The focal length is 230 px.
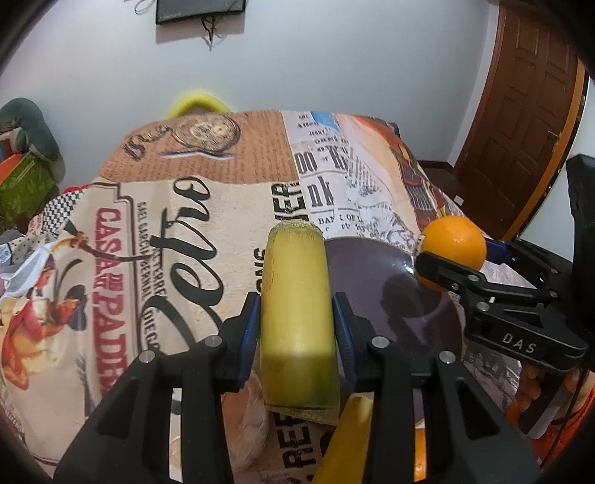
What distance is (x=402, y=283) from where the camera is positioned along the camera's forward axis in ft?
0.711

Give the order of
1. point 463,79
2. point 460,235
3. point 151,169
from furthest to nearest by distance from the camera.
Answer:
1. point 463,79
2. point 151,169
3. point 460,235

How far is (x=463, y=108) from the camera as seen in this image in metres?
1.340

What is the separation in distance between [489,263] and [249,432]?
367 millimetres

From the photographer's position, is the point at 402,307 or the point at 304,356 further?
the point at 402,307

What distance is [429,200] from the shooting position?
344mm

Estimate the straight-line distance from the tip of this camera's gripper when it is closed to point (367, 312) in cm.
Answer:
9.9

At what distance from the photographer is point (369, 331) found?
85 mm

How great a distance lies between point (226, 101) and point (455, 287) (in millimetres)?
1195

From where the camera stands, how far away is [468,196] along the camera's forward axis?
154.6 cm

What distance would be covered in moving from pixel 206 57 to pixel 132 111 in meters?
0.444

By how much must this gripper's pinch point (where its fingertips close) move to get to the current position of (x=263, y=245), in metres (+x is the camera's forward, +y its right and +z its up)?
(0.116, -0.038, 0.028)

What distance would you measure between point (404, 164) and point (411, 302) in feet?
0.923

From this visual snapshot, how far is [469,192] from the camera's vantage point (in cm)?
159.9

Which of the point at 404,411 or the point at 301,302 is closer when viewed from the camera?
the point at 404,411

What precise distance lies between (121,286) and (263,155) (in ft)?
0.943

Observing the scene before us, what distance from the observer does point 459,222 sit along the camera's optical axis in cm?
13.7

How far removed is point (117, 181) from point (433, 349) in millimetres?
448

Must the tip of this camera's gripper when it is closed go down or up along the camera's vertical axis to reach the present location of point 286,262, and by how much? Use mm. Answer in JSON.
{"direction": "up", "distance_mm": 23}

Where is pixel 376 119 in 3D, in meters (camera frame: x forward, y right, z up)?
(0.498, 0.199, 0.304)

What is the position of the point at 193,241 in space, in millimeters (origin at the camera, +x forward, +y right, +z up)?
(230, -114, -2)

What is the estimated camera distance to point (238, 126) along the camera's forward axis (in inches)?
15.54

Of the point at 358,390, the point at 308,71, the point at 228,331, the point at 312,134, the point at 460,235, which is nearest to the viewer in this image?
the point at 358,390

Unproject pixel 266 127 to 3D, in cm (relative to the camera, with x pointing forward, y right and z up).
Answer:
(40.8, -6.2, 21.9)

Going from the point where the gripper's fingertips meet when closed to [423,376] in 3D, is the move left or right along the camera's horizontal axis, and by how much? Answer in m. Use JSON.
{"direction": "right", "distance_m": 0.043}

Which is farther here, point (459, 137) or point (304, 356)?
point (459, 137)

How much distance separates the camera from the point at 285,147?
380 millimetres
